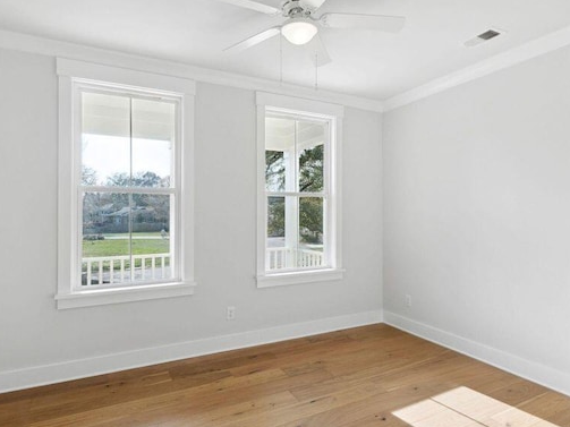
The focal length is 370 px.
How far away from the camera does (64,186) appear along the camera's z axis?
297 centimetres

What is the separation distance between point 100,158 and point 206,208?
3.23 feet

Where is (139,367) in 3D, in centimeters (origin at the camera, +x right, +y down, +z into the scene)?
(-124, 132, 319)

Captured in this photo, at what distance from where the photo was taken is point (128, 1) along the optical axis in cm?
236

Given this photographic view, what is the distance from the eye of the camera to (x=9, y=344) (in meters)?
2.80

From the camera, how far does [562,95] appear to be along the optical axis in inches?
107

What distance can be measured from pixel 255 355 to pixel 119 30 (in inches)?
114

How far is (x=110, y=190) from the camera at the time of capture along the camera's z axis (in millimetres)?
3183

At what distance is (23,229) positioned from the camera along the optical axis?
2.85m

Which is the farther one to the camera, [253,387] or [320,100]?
[320,100]

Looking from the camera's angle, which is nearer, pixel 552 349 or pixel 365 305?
pixel 552 349

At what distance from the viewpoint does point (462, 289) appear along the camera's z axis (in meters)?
3.50

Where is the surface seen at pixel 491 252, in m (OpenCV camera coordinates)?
(1.83, 0.34, 3.24)

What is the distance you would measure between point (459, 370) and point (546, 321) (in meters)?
0.79

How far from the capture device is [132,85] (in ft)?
10.5

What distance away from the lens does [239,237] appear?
3.65 meters

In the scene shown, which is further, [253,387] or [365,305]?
[365,305]

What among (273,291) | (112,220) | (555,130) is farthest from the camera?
(273,291)

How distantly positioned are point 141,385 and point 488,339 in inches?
116

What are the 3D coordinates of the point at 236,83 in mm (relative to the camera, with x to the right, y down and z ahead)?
(-467, -1254, 3608)

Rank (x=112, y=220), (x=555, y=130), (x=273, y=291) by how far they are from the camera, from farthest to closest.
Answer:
(x=273, y=291), (x=112, y=220), (x=555, y=130)

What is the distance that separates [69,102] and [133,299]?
5.50ft

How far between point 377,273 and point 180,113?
2840mm
